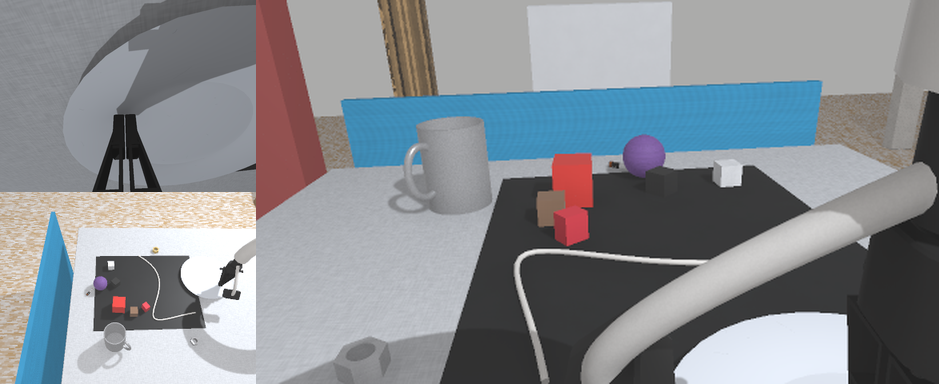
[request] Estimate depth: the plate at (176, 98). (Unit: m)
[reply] 0.126 metres
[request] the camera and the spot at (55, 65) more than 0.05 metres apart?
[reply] yep
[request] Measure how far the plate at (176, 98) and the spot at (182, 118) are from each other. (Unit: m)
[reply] 0.029 metres
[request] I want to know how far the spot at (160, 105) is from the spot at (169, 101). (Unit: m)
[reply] 0.009 metres
